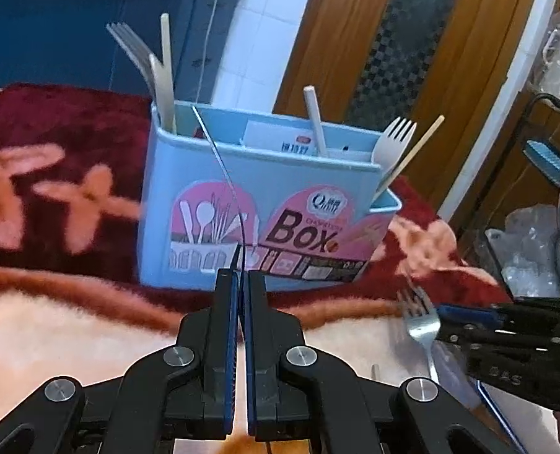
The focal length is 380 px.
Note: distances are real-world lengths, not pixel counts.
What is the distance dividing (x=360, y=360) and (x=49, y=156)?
0.316 m

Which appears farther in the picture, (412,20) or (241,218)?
(412,20)

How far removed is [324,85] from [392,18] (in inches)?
15.27

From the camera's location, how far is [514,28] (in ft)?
3.801

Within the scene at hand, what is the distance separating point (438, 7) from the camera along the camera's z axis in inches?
47.24

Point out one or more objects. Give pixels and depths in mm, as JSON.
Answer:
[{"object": "blanket", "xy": [4, 351], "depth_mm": 162}]

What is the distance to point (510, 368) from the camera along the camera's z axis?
17.0 centimetres

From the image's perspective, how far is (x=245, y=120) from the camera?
25.9 cm

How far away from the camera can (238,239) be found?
241mm

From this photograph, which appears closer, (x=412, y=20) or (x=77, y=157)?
(x=77, y=157)

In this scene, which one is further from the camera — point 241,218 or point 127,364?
point 241,218

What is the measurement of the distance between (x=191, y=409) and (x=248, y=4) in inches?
65.45

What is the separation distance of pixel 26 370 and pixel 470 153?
1658 mm

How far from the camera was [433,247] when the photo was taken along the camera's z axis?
0.425 meters

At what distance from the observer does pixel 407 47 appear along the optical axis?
1314 millimetres

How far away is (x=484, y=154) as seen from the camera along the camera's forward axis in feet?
4.492

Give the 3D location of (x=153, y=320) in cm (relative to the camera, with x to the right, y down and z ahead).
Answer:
(-7.6, 5.9, 22.2)

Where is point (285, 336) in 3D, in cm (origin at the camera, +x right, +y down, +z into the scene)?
(0.2, 2.8, 9.4)
